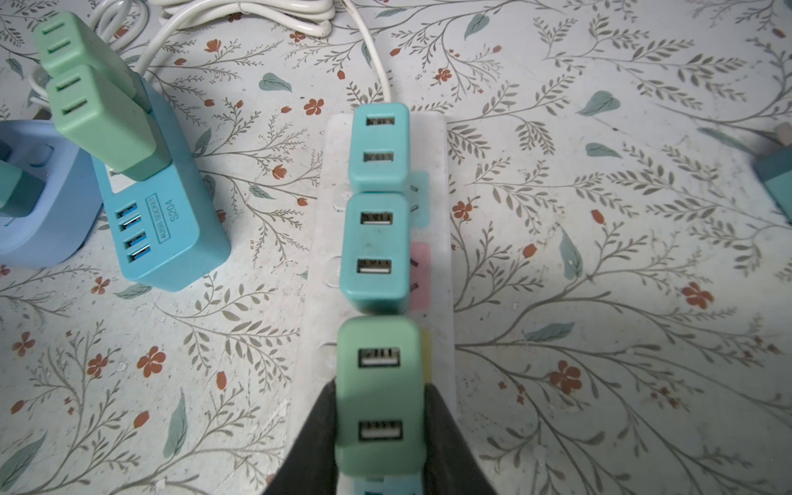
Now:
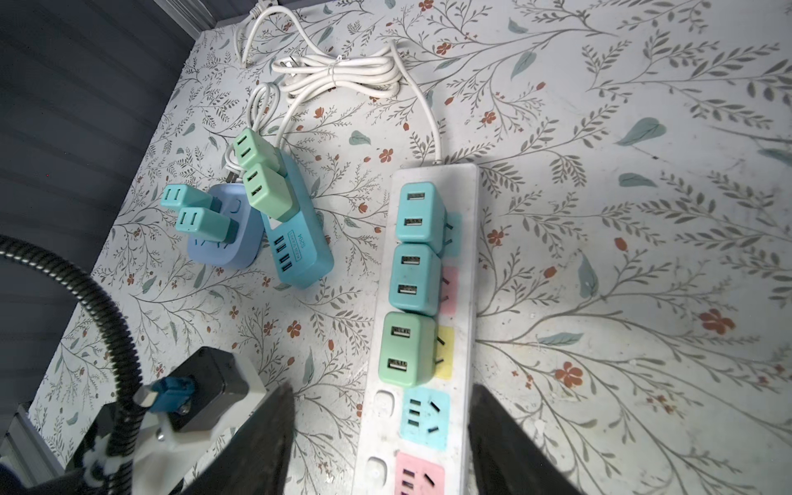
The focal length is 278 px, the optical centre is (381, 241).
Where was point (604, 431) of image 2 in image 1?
[613, 445]
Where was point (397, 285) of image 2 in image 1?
[356, 261]
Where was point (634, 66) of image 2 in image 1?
[583, 42]
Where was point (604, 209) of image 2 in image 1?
[576, 179]
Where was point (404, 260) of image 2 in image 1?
[364, 219]
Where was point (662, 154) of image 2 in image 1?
[621, 127]
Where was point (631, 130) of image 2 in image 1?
[590, 101]
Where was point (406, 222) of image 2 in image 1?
[366, 158]
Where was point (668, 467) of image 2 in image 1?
[686, 477]
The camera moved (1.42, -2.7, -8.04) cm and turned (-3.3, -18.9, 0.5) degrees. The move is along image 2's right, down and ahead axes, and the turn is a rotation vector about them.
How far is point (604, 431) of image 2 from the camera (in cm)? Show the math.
Same point in image 1: (613, 445)
Lens distortion: small, but non-square pixels can throw off triangulation
Depth: about 18.0 cm
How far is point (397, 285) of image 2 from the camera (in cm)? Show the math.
Same point in image 1: (356, 261)
Lens distortion: small
Corrected for the turn = (356, 261) rotated by (3.3, 18.9, -0.5) degrees = (449, 245)
Disparity in x = 449 - 397 = 52 px
Pixels from centre = 449 - 381 = 68 px
Depth = (focal length * move right - pixels from centre * move ahead) / disparity = (278 * 1.42 - 68 * (-8.04)) / 52 = (394.76 - (-546.72)) / 52 = 941.48 / 52 = 18.1 cm
